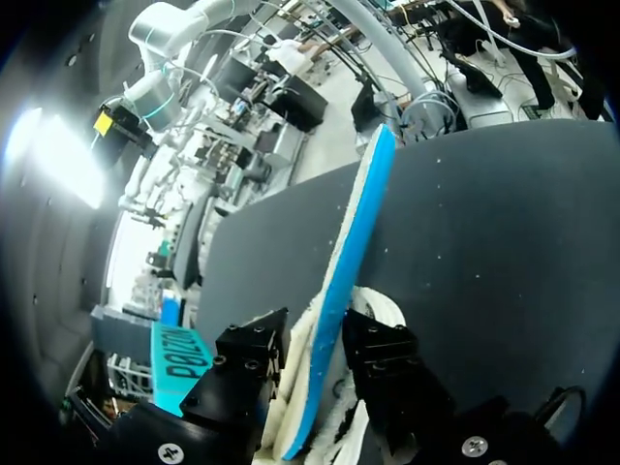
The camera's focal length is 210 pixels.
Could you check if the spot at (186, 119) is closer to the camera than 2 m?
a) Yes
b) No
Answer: a
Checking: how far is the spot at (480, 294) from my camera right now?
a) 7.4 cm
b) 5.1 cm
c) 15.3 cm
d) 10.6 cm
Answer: d
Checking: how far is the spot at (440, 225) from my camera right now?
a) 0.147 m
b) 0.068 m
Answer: a
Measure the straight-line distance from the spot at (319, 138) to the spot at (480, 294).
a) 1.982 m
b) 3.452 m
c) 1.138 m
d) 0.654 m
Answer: a
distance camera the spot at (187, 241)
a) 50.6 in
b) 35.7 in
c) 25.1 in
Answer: a
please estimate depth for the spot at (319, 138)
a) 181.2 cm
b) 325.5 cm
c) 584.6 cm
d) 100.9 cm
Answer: a
